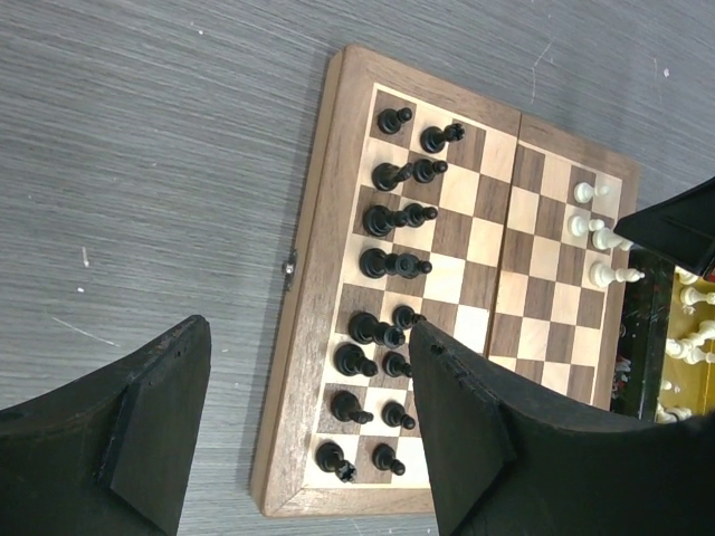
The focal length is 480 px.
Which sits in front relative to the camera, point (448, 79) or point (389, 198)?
Point (389, 198).
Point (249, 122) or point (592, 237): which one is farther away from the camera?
Point (592, 237).
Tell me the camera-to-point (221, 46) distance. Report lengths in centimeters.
28.0 centimeters.
